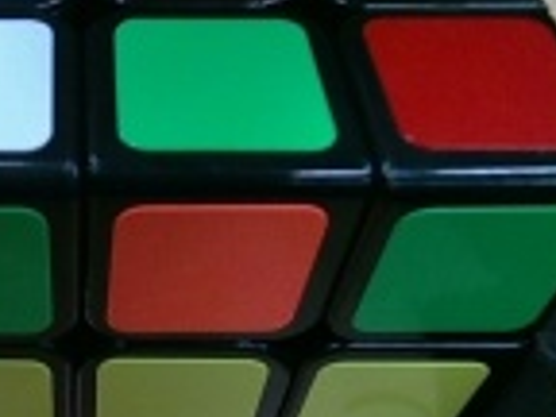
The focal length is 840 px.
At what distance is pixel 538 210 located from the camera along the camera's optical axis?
0.068 m

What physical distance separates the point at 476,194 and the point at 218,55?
22mm

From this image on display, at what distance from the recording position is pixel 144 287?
0.221ft

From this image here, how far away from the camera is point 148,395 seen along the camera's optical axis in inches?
3.07

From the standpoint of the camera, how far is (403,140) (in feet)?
0.216

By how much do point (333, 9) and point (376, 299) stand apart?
0.024m

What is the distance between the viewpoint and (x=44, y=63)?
64 millimetres

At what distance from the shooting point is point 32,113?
0.060 m

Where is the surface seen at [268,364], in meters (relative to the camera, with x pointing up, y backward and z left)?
(-0.014, -0.077, 0.001)

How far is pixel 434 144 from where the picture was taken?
0.217ft

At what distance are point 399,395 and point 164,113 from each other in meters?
0.037

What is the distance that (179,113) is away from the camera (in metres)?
0.064

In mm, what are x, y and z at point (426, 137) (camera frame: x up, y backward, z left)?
(5, -67, -10)

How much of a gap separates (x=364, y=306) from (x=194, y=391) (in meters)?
0.018

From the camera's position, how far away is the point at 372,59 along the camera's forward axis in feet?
0.232

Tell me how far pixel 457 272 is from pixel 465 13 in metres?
0.022

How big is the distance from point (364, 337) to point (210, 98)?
2.6 centimetres

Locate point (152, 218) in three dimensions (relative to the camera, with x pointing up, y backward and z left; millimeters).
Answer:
(-1, -62, 9)
